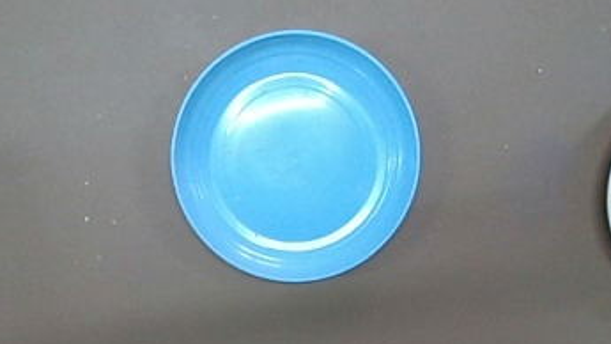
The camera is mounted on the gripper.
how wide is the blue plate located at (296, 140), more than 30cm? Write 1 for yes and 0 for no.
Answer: 0
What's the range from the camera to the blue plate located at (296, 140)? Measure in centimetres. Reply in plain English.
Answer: The range from the camera to the blue plate located at (296, 140) is 56.2cm.
